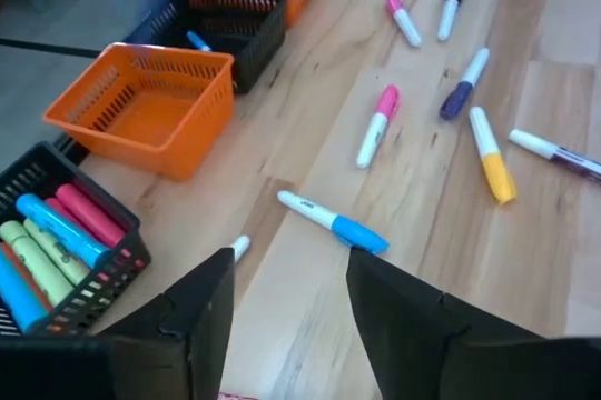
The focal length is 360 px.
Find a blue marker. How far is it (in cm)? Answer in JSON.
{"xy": [348, 229], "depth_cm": 24.1}
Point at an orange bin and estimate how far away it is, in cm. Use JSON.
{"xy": [145, 107], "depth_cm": 38.3}
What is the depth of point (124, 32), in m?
2.324
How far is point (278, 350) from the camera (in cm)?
22.1
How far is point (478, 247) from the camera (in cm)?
22.5
